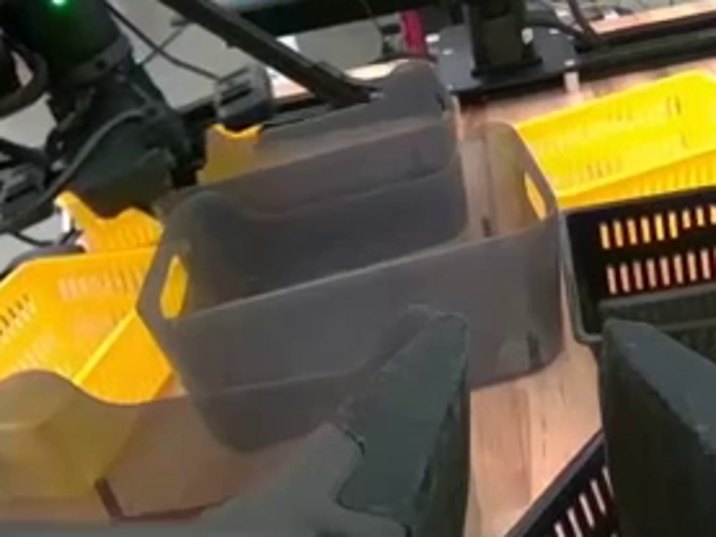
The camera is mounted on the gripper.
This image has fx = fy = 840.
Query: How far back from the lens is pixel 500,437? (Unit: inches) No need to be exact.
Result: I'd say 15in.
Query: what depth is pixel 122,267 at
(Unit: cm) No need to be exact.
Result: That's 51cm.
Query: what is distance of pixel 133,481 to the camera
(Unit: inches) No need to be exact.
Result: About 16in.
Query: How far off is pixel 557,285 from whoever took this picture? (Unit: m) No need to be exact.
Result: The depth is 0.38m.
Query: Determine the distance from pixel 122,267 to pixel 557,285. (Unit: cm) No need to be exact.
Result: Best guess: 26cm.
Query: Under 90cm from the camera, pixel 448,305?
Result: Yes
